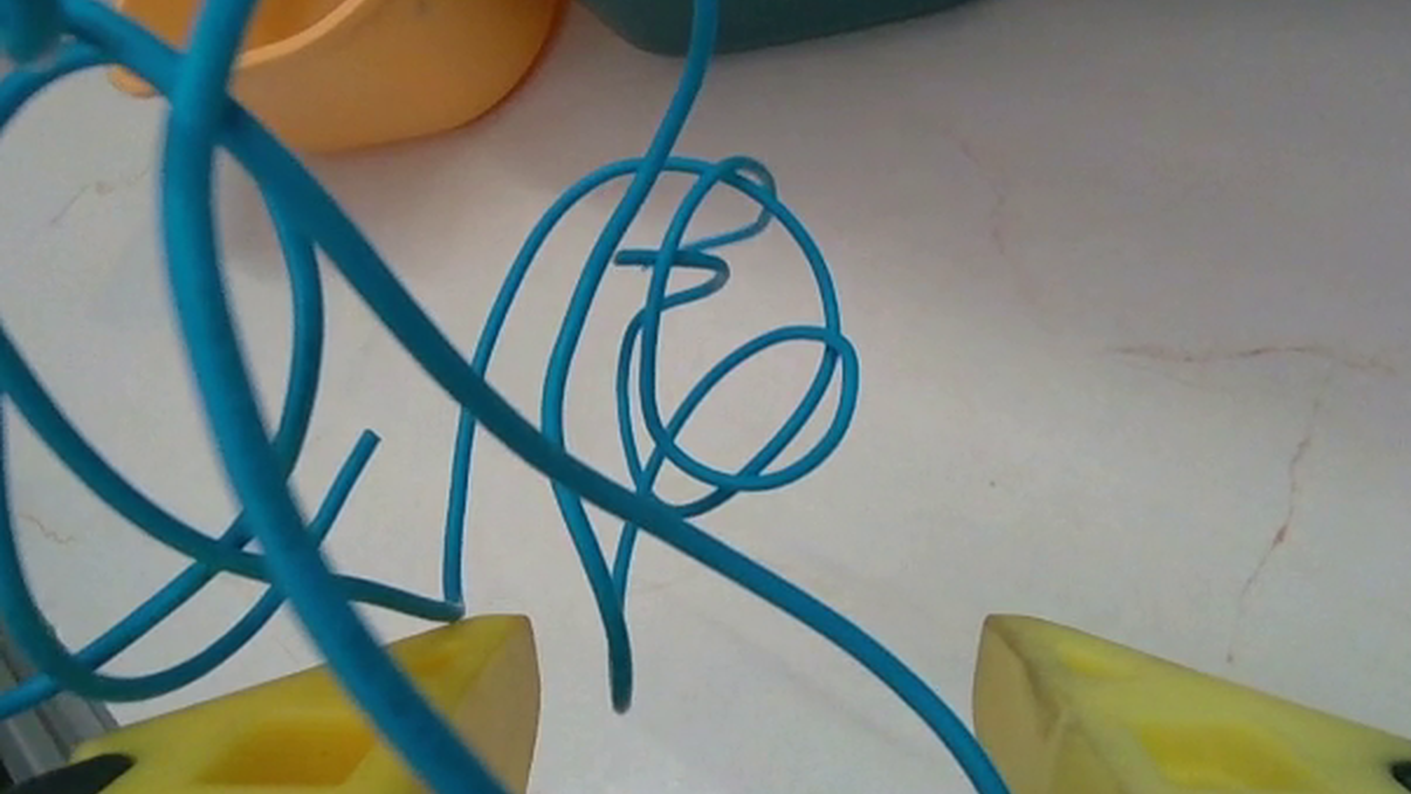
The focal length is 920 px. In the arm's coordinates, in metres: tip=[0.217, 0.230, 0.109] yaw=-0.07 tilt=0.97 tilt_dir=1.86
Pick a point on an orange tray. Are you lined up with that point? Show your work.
Orange tray: at (354, 33)
Going straight down, the gripper lands at: (757, 664)
Gap right in the picture ≈ -0.141 m
Gap up in the picture ≈ 0.169 m
Picture right, in the arm's axes = (cos(yaw), sin(yaw)) = (cos(-0.07), sin(-0.07)) = (0.998, -0.070)
Picture up, in the arm's axes = (-sin(yaw), cos(yaw)) = (0.070, 0.998)
Move = gap right × picture right + gap up × picture up = -0.141 × (0.998, -0.070) + 0.169 × (0.070, 0.998) = (-0.129, 0.179) m
Goal = tip + move = (0.217, 0.230) + (-0.129, 0.179) = (0.088, 0.409) m
Length of the move = √((-0.129)² + 0.179²) = 0.221 m
Lined up (within 0.02 m)? 0.221 ≥ 0.02, so no
